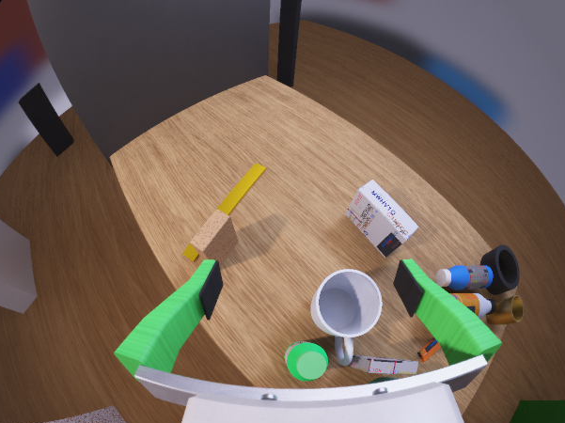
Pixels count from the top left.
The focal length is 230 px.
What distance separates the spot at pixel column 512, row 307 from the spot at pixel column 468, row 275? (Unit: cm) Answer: 15.2
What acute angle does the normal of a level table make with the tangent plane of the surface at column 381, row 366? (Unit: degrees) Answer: 90
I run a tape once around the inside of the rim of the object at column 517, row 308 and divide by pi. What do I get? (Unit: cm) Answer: 4.8
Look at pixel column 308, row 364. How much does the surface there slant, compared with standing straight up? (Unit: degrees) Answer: 90
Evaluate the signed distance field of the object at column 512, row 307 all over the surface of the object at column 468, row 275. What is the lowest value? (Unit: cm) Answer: 4.3
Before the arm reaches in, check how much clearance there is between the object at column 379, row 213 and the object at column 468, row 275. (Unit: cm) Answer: 8.7
